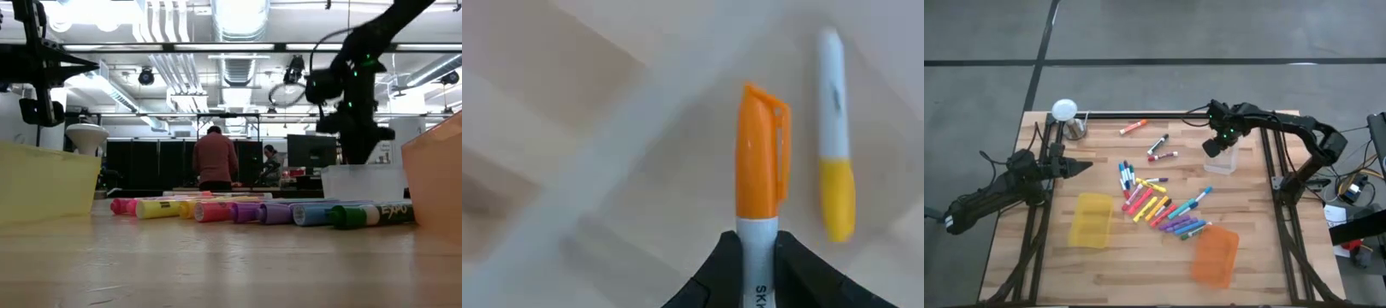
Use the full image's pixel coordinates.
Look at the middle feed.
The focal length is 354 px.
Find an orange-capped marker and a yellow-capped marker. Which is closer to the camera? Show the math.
Orange-capped marker: at (758, 205), depth ≈ 9.3 cm
Yellow-capped marker: at (835, 140), depth ≈ 15.0 cm
Compare the depths: 9.3 < 15.0
Answer: orange-capped marker
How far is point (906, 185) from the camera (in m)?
0.163
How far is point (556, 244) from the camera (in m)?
0.169
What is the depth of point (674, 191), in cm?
16.3
